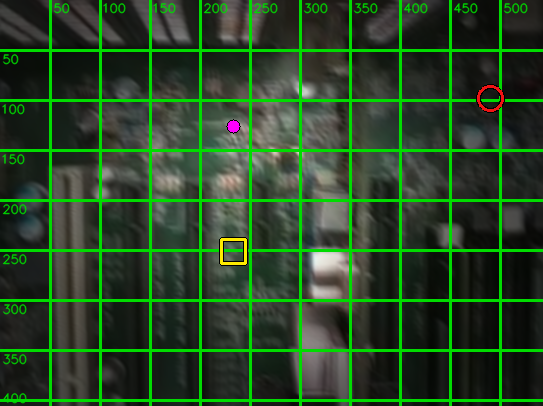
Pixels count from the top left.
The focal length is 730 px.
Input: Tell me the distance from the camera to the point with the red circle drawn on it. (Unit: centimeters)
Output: 24.5 centimeters
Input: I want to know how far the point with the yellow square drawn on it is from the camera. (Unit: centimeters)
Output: 24.2 centimeters
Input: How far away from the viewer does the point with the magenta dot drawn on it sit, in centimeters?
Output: 24.0 centimeters
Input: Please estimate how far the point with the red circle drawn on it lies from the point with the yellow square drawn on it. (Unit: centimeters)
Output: 10.1 centimeters
